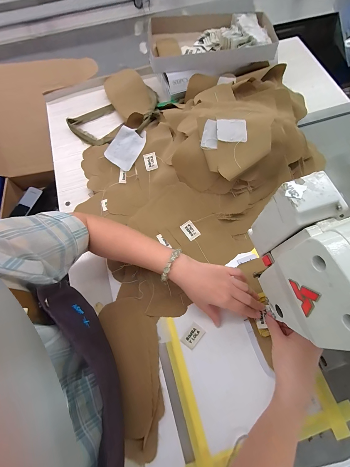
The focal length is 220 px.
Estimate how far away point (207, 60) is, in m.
0.558
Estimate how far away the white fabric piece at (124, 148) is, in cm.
50.5
